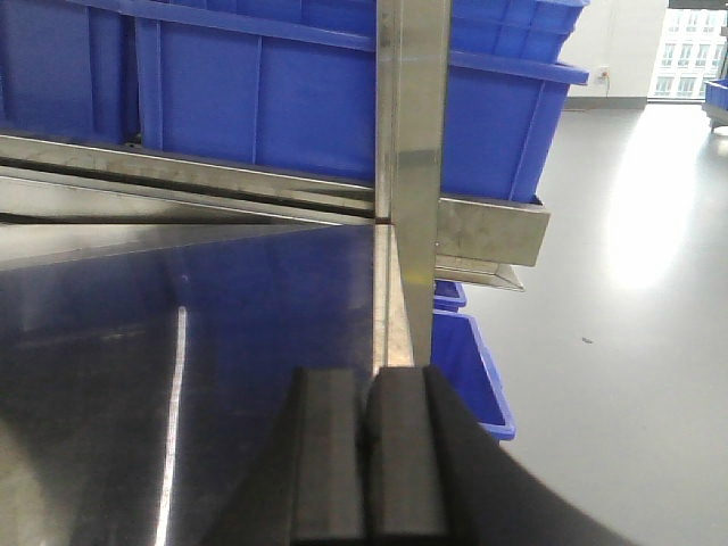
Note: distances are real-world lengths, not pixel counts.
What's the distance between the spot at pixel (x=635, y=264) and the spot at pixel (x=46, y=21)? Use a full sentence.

The spot at pixel (x=635, y=264) and the spot at pixel (x=46, y=21) sit about 235.2cm from each other.

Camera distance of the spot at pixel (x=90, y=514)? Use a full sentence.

The spot at pixel (x=90, y=514) lies at roughly 25.1cm from the camera.

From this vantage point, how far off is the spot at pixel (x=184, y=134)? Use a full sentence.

Seen from the camera, the spot at pixel (x=184, y=134) lies at a depth of 59.2cm.

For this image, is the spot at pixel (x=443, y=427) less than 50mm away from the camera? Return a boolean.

false

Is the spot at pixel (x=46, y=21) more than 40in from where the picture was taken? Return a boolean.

false

